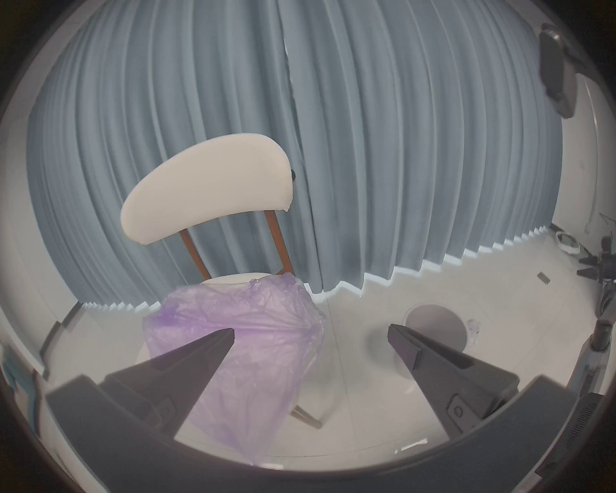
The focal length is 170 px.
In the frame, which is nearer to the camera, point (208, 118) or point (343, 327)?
point (208, 118)

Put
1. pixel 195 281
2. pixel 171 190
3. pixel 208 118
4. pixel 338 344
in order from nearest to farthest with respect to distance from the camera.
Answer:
pixel 171 190, pixel 208 118, pixel 338 344, pixel 195 281

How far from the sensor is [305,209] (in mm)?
658

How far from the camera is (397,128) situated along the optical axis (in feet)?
1.652

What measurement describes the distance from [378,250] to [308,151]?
1.995ft

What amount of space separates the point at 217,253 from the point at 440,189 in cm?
120.0

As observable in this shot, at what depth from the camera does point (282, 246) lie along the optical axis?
1.624ft

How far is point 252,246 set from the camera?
2.669 ft

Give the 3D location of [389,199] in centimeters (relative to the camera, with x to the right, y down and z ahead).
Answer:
(36.8, -21.3, 68.6)

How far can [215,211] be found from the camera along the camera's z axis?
15.64 inches

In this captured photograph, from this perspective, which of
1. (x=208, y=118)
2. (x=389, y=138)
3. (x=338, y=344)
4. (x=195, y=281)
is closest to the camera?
(x=208, y=118)

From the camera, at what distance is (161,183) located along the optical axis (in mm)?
326

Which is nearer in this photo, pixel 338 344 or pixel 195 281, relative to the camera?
pixel 338 344

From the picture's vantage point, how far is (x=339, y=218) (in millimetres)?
768

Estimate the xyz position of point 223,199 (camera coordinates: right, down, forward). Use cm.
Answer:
(-20.6, -11.6, 37.4)

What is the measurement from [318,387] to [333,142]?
0.953 metres

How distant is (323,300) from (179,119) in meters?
1.109

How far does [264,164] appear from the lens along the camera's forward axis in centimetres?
29.9

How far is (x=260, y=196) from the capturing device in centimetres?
34.5

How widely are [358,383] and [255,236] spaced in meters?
0.778

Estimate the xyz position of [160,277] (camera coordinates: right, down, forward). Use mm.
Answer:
(-894, 183, 796)

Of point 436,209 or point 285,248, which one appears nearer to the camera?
point 285,248

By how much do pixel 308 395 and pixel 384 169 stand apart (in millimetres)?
949
